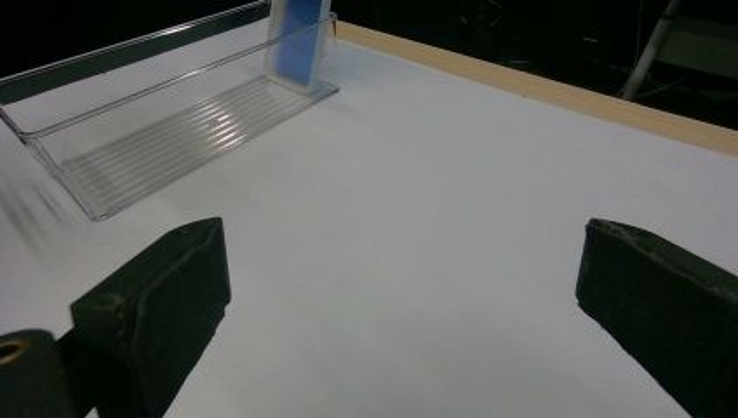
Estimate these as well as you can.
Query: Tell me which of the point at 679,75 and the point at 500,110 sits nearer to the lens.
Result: The point at 500,110.
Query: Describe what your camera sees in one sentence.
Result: Two dark gripper fingers are spread open over a white surface, with a clear plastic container at the upper left and a blue and white object standing at its far end.
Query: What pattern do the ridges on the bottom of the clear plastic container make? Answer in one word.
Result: Stripes
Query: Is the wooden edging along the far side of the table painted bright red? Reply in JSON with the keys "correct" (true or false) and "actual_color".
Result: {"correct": false, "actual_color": "light tan"}
